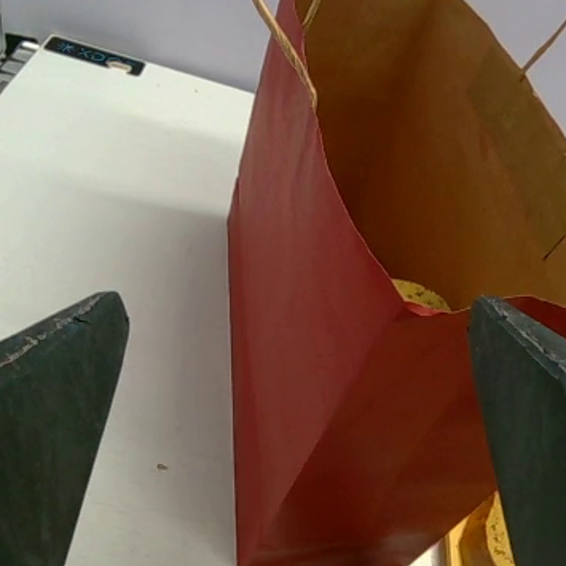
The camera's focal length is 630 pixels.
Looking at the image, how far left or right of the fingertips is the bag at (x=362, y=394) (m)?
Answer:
0.023 m to the right.
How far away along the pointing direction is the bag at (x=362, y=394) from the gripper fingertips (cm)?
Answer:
2.8 cm.
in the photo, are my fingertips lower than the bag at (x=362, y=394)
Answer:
No.
